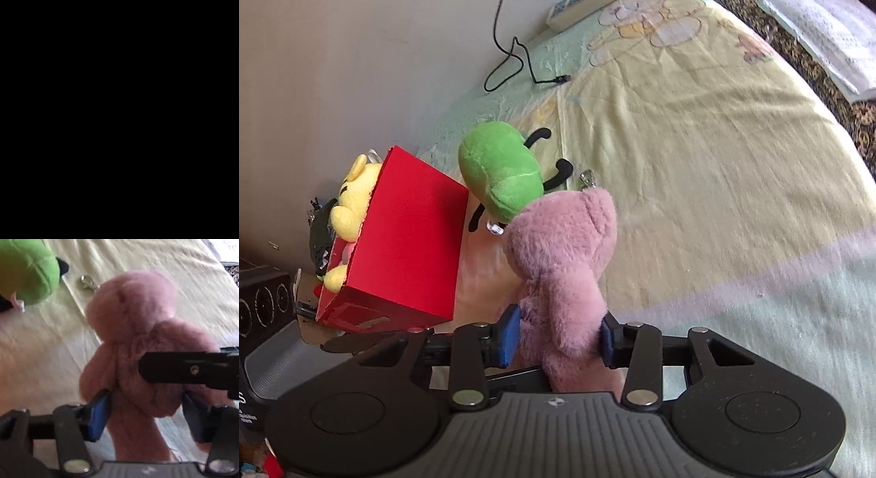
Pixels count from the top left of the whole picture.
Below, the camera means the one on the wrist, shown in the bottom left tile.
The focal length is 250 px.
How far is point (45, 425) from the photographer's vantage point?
92 mm

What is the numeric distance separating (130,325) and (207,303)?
17.3cm

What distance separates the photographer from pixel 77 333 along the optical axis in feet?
0.733

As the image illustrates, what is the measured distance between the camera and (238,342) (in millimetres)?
259

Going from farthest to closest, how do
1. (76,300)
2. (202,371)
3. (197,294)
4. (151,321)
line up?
(197,294)
(76,300)
(151,321)
(202,371)

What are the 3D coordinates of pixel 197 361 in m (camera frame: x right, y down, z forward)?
(0.035, 0.002, 0.108)

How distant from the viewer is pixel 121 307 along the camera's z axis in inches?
5.43

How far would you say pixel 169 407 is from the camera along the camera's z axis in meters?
0.128

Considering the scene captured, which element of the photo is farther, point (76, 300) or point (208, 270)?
point (208, 270)

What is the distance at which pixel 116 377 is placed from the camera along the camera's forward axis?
13.8 cm

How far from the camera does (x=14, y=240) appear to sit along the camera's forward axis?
17.7 cm

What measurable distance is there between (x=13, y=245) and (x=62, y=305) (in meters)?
0.076

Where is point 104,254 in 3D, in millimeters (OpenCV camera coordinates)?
(-19, -120, 269)

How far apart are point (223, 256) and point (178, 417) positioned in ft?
1.412

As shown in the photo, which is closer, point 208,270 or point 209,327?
point 209,327

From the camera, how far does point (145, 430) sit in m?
0.138
